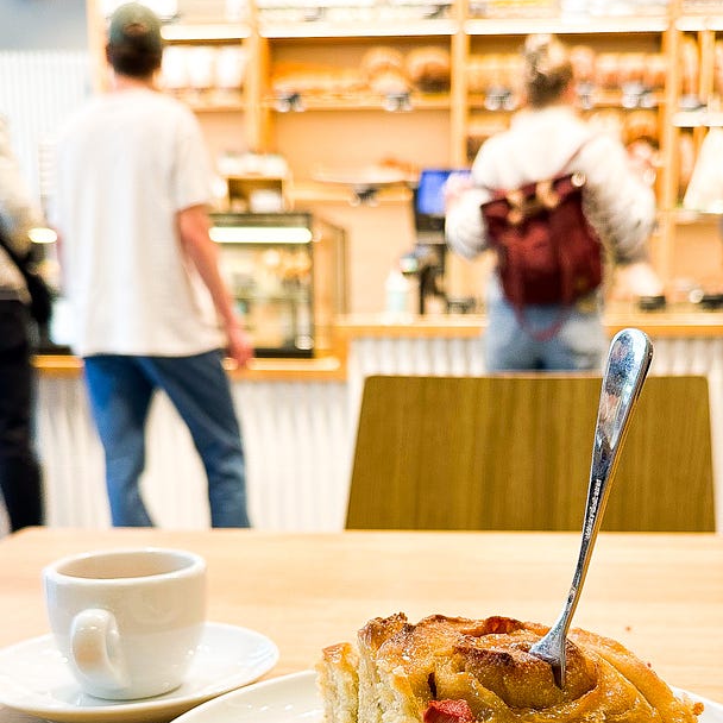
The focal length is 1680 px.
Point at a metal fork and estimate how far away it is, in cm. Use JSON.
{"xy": [602, 472], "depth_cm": 52.6}
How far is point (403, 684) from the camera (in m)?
0.517
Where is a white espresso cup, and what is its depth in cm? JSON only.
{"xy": [126, 617], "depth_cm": 64.9}
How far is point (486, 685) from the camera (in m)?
0.517
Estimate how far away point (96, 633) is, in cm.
64.0
